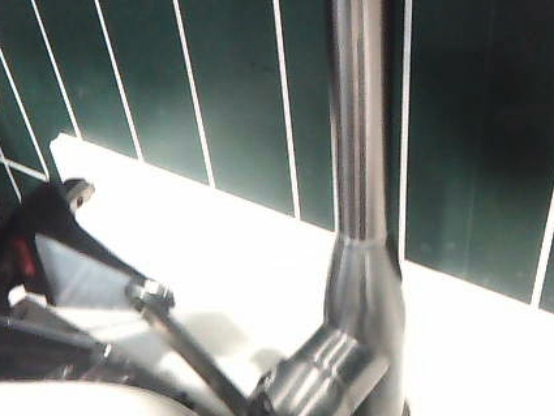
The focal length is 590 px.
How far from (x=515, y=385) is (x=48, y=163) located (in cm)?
47.9

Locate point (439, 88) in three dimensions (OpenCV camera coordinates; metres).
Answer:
(0.082, -0.060, 0.295)

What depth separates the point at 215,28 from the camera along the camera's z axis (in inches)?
14.14

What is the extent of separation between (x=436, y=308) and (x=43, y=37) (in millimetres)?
372

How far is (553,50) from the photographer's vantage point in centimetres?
25.3

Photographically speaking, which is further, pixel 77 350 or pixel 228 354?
pixel 228 354

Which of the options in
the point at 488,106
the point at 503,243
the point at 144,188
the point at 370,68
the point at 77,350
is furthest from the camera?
the point at 144,188

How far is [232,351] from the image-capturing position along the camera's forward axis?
15.54 inches

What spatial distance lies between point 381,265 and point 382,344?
46mm

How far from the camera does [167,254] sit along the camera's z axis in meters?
0.472

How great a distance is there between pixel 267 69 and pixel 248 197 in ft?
0.363

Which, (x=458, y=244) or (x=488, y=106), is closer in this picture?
(x=488, y=106)

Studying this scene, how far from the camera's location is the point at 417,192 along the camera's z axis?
34.1cm

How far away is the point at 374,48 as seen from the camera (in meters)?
0.205

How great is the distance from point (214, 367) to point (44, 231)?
0.308ft

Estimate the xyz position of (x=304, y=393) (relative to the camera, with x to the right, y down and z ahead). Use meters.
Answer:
(0.012, 0.082, 0.267)

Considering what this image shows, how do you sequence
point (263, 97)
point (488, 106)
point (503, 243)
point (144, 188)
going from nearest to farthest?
1. point (488, 106)
2. point (503, 243)
3. point (263, 97)
4. point (144, 188)

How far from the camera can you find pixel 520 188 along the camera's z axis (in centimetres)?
30.1

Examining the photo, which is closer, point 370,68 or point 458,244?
point 370,68

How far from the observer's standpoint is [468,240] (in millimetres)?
339

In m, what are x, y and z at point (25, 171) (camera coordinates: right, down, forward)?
(-0.275, -0.040, 0.653)

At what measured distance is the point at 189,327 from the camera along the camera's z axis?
415 millimetres

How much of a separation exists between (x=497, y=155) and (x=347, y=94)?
0.120m
